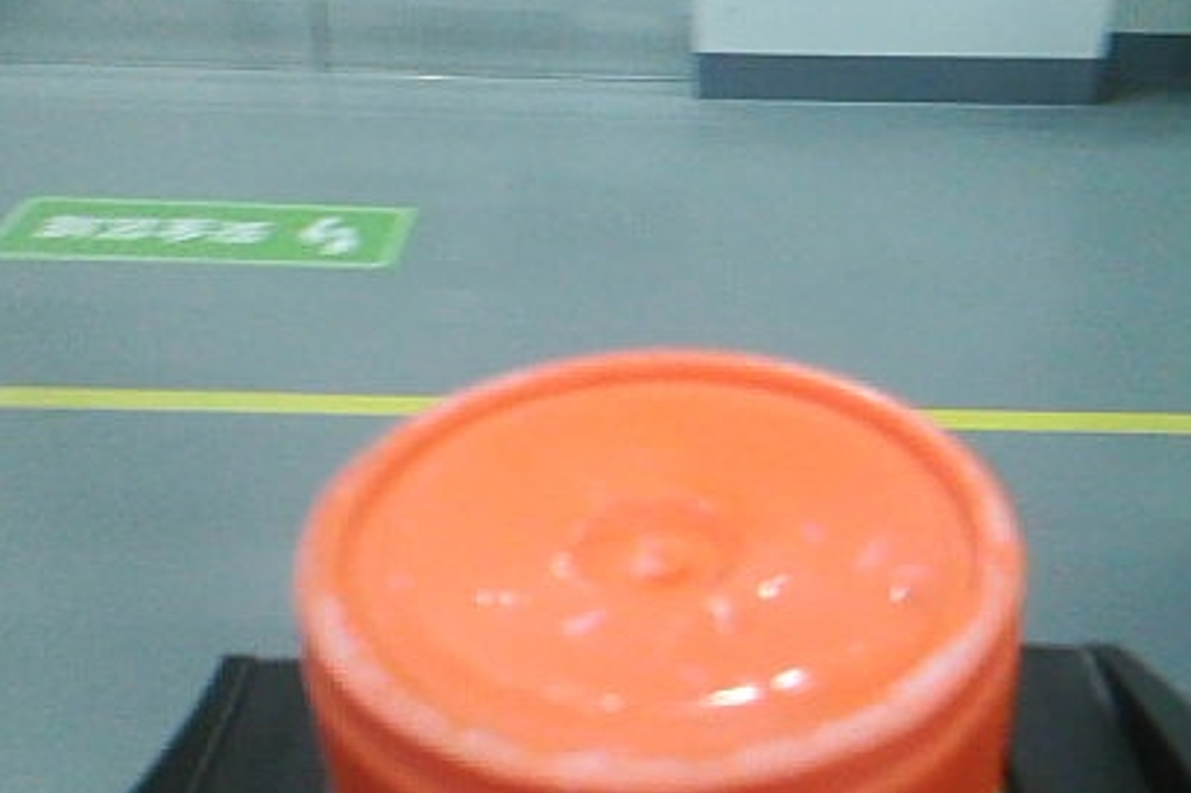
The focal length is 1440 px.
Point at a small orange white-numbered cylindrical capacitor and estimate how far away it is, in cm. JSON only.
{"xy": [659, 636], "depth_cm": 8.3}
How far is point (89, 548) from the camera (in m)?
1.838
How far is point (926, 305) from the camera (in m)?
2.529
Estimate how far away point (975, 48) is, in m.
3.396
